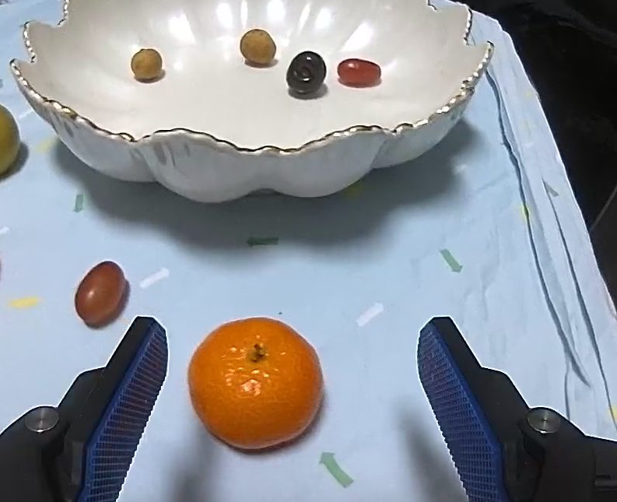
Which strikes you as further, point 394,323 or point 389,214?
point 389,214

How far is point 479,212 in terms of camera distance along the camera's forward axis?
249 mm

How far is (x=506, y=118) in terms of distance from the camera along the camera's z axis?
12.10 inches

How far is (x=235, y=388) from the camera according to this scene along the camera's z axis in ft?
0.479

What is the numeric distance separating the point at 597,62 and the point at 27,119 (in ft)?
1.674

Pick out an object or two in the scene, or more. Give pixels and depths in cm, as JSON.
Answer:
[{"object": "mandarin", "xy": [254, 383], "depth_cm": 14.6}, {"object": "scalloped white bowl", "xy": [286, 157], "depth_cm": 18.0}]

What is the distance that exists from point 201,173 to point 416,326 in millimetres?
110

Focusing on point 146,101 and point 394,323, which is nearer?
point 394,323

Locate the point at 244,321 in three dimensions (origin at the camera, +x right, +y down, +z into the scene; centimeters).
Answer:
(-2.2, 2.5, 16.5)

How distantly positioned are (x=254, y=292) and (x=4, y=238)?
0.137 m

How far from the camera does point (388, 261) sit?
0.225 m

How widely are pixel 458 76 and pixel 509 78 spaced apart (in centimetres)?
13.0

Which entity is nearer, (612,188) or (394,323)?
(394,323)

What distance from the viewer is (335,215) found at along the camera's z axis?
244 mm

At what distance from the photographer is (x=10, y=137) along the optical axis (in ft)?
0.779

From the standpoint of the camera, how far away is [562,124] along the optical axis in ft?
1.527

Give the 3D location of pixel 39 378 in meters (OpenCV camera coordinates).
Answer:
(-0.108, 0.055, 0.169)

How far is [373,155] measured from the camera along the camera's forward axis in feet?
0.617
